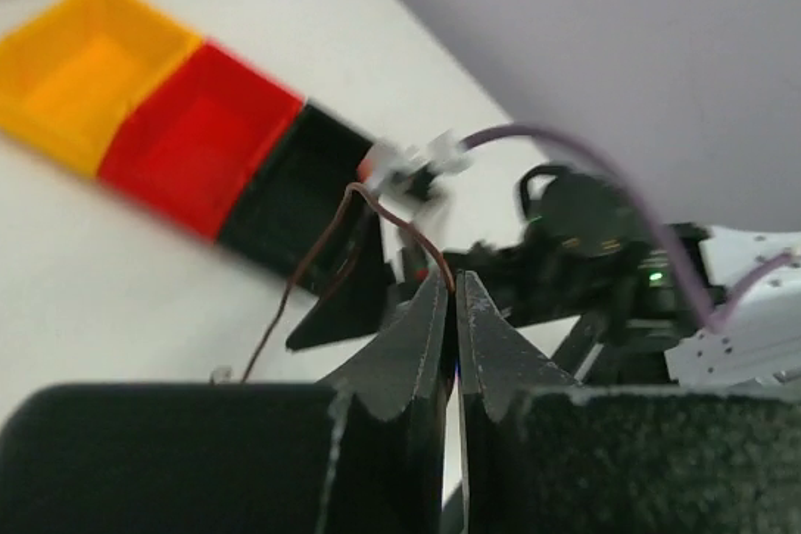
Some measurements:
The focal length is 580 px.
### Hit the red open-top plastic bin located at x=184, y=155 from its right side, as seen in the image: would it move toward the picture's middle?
No

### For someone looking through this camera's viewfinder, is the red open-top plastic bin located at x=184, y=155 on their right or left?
Left

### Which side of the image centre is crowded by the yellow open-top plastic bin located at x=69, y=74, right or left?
Left

